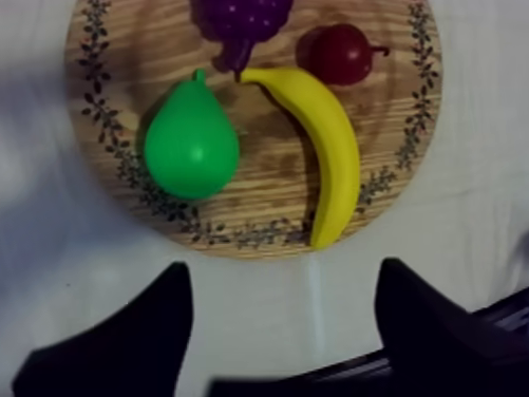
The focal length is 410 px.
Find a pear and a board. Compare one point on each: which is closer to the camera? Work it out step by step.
Pear: pixel (191, 143), depth ≈ 27.0 cm
Board: pixel (94, 158), depth ≈ 29.8 cm
Comparison: 27.0 < 29.8
Closer to the camera: pear
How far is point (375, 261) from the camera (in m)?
0.387
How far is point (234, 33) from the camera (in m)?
0.278
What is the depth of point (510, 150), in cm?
42.0
